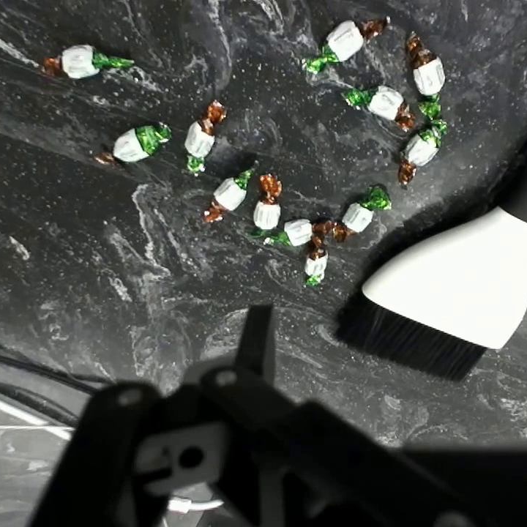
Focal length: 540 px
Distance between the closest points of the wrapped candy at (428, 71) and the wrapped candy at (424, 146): 2.2 centimeters
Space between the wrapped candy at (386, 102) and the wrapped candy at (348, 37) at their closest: 2.2 centimeters
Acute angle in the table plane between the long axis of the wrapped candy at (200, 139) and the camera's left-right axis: 67°
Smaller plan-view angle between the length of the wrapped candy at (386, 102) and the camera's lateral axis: 20°
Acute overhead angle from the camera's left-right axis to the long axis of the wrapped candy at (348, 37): 39°
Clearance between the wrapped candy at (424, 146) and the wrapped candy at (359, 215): 1.8 centimeters
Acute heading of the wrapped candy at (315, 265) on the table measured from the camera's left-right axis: 88°
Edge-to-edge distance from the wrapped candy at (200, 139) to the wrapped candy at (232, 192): 1.7 centimeters
